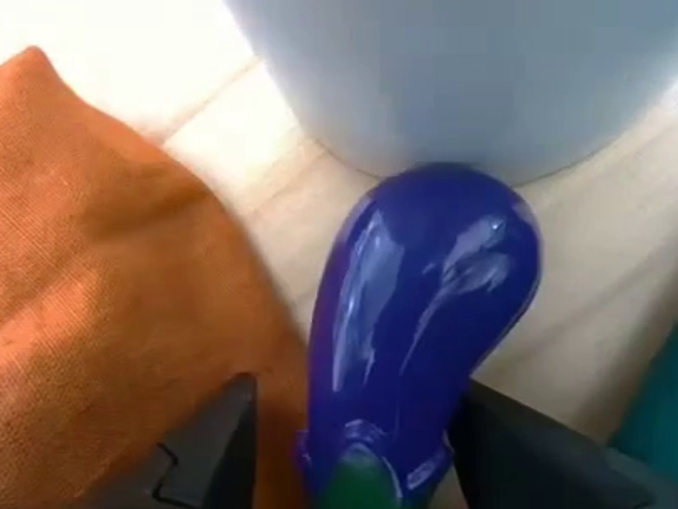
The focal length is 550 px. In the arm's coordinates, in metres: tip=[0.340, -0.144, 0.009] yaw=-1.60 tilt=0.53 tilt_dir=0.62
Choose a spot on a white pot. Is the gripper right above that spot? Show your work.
White pot: at (467, 68)
Spot straight below the gripper: (347, 400)
Error right in the image ~ 0.025 m
Error up in the image ~ 0.046 m
Image right, in the arm's axes = (cos(yaw), sin(yaw)) = (cos(-1.60), sin(-1.60)) = (-0.029, -1.000)
Image up, in the arm's axes = (-sin(yaw), cos(yaw)) = (1.000, -0.029)
Move = error right * image right + error up * image up = 0.025 * (-0.029, -1.000) + 0.046 * (1.000, -0.029) = (0.045, -0.026) m
New position = tip + move = (0.340, -0.144) + (0.045, -0.026) = (0.385, -0.170) m
Length of the move = sqrt(0.045**2 + (-0.026)**2) = 0.052 m
Lined up (within 0.02 m)? 0.052 >= 0.02, so no
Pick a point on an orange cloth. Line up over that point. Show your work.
Orange cloth: at (14, 303)
Spot straight below the gripper: (347, 400)
Error right in the image ~ -0.050 m
Error up in the image ~ 0.018 m
Image right, in the arm's axes = (cos(yaw), sin(yaw)) = (cos(-1.60), sin(-1.60)) = (-0.029, -1.000)
Image up, in the arm's axes = (-sin(yaw), cos(yaw)) = (1.000, -0.029)
Move = error right * image right + error up * image up = -0.050 * (-0.029, -1.000) + 0.018 * (1.000, -0.029) = (0.019, 0.049) m
New position = tip + move = (0.340, -0.144) + (0.019, 0.049) = (0.359, -0.095) m
Length of the move = sqrt(0.019**2 + 0.049**2) = 0.053 m
Lined up before the move (within 0.02 m)? 0.053 >= 0.02, so no
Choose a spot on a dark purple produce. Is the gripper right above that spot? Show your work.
Dark purple produce: at (423, 336)
Spot straight below the gripper: (347, 400)
Error right in the image ~ 0.018 m
Error up in the image ~ 0.013 m
Image right, in the arm's axes = (cos(yaw), sin(yaw)) = (cos(-1.60), sin(-1.60)) = (-0.029, -1.000)
Image up, in the arm's axes = (-sin(yaw), cos(yaw)) = (1.000, -0.029)
Move = error right * image right + error up * image up = 0.018 * (-0.029, -1.000) + 0.013 * (1.000, -0.029) = (0.012, -0.018) m
New position = tip + move = (0.340, -0.144) + (0.012, -0.018) = (0.352, -0.162) m
Length of the move = sqrt(0.012**2 + (-0.018)**2) = 0.022 m
Lined up (within 0.02 m)? 0.022 >= 0.02, so no
